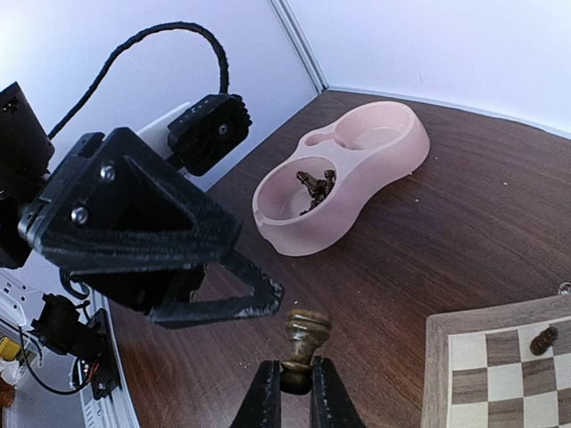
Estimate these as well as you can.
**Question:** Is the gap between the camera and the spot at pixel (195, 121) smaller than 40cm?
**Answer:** Yes

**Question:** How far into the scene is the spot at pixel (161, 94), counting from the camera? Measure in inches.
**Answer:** 22in

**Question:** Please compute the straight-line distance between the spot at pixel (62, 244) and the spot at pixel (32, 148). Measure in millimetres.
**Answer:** 101mm

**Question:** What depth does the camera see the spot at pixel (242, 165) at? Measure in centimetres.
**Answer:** 64cm

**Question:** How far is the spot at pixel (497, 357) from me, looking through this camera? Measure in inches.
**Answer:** 7in

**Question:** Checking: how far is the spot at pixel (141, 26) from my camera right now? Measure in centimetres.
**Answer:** 47cm

